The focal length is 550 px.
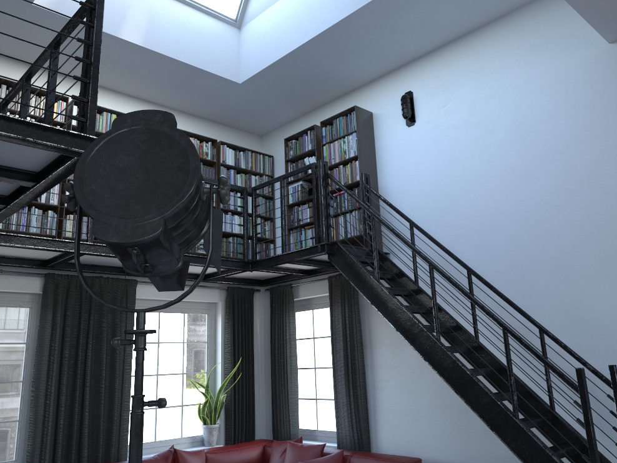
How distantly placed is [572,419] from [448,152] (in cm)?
256

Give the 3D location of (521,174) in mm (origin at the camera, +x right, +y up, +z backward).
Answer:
(1861, 502, -4808)

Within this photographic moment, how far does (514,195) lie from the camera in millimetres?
4828

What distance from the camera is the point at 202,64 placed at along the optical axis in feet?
19.3

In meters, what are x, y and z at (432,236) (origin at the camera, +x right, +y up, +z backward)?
(1.21, -0.05, -5.41)

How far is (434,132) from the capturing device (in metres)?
5.54

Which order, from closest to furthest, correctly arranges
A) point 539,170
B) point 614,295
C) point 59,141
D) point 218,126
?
1. point 59,141
2. point 614,295
3. point 539,170
4. point 218,126

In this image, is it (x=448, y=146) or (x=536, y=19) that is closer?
(x=536, y=19)

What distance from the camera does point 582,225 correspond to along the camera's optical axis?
14.4 ft

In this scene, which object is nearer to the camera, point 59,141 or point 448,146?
point 59,141

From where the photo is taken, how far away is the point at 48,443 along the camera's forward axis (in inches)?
198

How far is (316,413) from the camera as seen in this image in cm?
644

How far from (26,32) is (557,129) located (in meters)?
4.86

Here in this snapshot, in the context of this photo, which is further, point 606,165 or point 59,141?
point 606,165

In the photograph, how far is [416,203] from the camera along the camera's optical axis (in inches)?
220

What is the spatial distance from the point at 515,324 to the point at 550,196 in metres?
1.11

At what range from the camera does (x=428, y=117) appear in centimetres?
562

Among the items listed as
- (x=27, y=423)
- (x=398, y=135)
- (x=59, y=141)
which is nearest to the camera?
(x=59, y=141)

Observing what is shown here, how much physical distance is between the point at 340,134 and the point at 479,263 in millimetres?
2145

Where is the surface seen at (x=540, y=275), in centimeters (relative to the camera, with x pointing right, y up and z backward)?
(191, -36, -458)

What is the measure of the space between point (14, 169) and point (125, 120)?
6.09 feet

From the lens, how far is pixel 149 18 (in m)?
5.52

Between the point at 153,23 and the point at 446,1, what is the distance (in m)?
2.89
